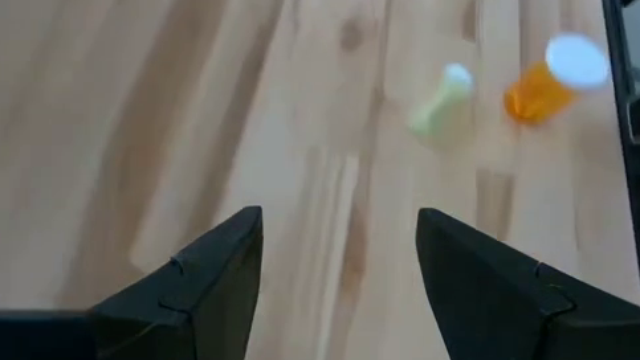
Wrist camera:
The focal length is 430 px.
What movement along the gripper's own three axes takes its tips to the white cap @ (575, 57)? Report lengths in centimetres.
right by 18.2; up by 1.6; forward by 21.8
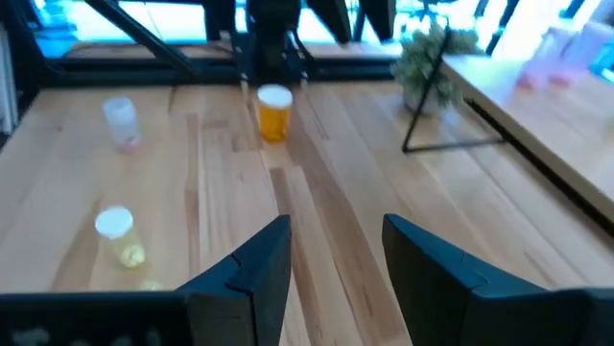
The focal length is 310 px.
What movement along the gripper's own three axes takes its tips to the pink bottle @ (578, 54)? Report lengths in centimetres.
right by 27.3; up by 5.9; forward by 25.8
